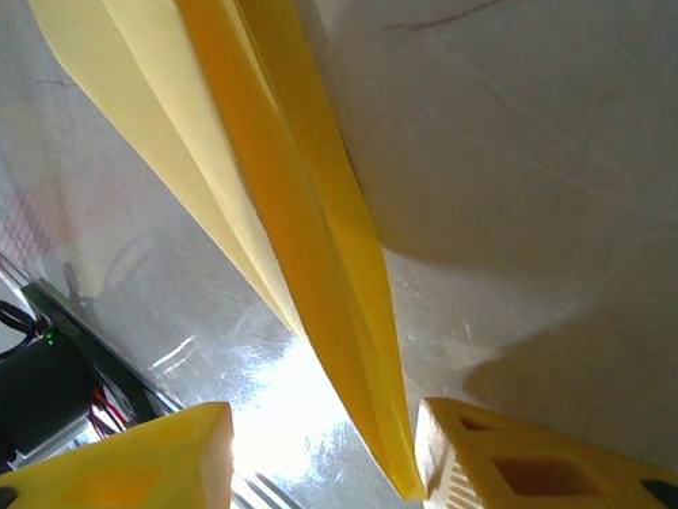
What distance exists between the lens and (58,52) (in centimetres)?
12.8

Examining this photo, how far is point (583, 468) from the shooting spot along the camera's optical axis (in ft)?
0.228

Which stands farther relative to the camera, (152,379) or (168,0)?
(152,379)

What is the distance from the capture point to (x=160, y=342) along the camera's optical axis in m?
0.212

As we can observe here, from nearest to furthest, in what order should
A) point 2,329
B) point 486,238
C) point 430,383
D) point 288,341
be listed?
point 486,238 → point 430,383 → point 288,341 → point 2,329

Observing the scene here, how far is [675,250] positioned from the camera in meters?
0.051

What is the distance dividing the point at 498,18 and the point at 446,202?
0.94 inches

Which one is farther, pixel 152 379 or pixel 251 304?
pixel 152 379

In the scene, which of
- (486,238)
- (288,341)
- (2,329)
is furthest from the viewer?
(2,329)

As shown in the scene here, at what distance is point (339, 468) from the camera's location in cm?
14.4

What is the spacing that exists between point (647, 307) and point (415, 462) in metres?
0.048

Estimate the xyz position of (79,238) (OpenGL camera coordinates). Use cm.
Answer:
(-11.1, 0.7, -22.2)

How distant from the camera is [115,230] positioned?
177mm

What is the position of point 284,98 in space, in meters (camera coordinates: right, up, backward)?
(-0.008, 0.022, -0.074)

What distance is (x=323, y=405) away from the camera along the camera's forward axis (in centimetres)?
12.9

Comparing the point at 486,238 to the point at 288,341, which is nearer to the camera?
the point at 486,238

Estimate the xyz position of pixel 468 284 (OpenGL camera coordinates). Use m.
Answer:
(0.017, -0.004, -0.073)

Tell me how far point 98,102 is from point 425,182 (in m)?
0.095

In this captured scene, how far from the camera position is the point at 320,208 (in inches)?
3.06

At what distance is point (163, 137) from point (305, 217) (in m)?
0.049

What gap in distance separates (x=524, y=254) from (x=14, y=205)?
0.315 m

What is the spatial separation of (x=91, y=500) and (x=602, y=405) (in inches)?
2.56

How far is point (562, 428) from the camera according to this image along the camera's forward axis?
0.075 m
